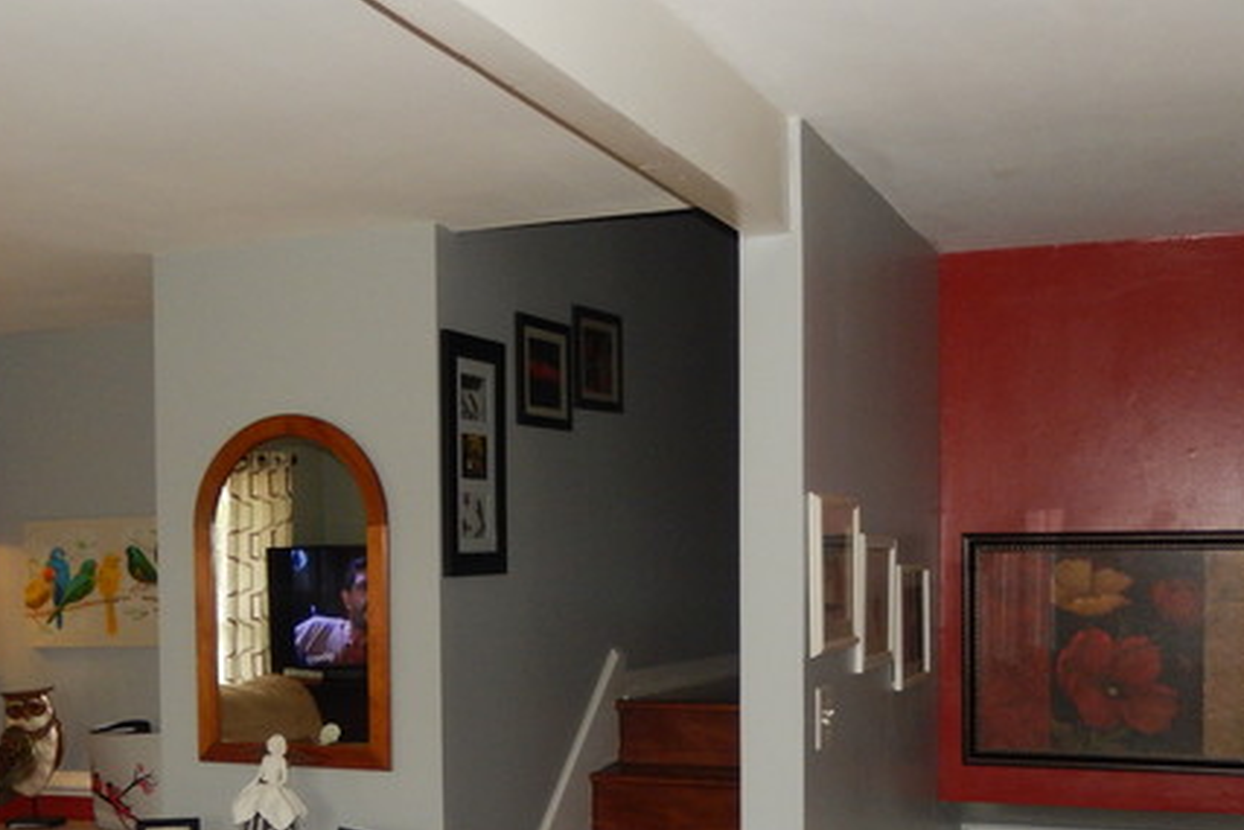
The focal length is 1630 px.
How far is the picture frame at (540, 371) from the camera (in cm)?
473.0
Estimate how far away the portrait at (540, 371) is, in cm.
473.0
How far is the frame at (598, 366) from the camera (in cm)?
508.6
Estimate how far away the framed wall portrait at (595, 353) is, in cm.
508.6
